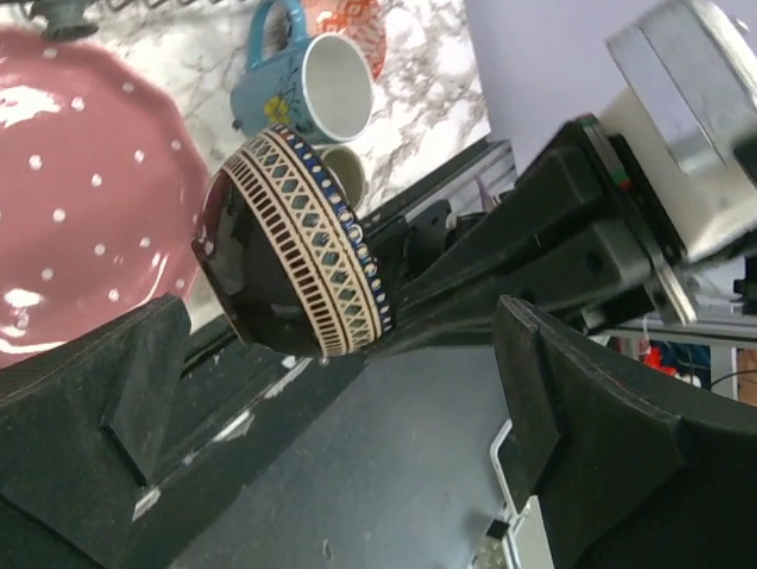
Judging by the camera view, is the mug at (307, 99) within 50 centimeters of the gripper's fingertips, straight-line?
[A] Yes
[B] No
[A] Yes
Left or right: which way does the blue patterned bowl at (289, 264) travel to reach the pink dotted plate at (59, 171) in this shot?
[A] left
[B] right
[A] left
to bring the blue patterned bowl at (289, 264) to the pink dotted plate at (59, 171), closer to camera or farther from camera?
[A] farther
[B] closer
[A] farther
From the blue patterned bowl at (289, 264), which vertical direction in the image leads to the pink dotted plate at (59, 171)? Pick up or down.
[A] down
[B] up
[B] up
